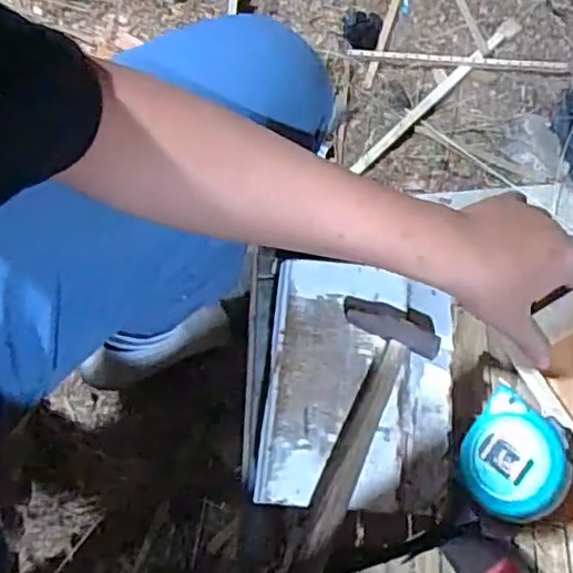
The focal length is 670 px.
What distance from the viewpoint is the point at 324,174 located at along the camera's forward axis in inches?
16.44

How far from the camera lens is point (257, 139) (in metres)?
0.42

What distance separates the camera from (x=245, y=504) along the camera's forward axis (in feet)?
2.81

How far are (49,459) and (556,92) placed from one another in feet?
2.94

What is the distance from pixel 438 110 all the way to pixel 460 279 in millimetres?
684

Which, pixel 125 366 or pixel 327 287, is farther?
pixel 125 366

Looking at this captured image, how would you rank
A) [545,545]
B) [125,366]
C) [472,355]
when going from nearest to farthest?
[545,545] < [472,355] < [125,366]

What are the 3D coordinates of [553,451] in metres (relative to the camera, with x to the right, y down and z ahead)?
(0.186, 0.113, 0.454)

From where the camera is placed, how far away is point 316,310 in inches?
20.05

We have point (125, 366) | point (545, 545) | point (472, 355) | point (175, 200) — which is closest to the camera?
point (175, 200)

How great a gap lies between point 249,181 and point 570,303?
0.921 ft

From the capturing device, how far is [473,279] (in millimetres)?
421

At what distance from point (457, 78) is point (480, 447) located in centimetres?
75.0

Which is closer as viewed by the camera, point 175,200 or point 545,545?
point 175,200

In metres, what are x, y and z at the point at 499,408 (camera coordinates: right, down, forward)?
(0.155, 0.087, 0.477)

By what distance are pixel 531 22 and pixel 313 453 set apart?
2.906 ft

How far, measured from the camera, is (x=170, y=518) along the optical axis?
0.86 m

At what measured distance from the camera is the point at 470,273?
1.375ft

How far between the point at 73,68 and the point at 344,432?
0.29m

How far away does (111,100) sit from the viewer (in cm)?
39.4

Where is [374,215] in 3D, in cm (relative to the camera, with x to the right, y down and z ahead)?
(5.6, -4.5, 41.4)

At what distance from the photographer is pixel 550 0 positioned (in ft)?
3.48
